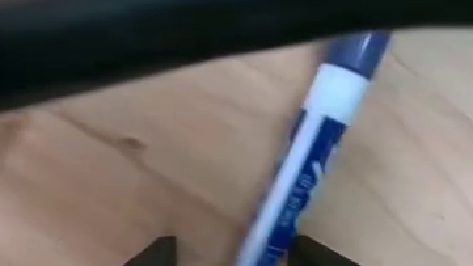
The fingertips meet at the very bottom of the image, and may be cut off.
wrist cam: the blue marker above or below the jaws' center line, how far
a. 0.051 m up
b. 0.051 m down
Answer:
a
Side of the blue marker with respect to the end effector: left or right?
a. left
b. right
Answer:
b
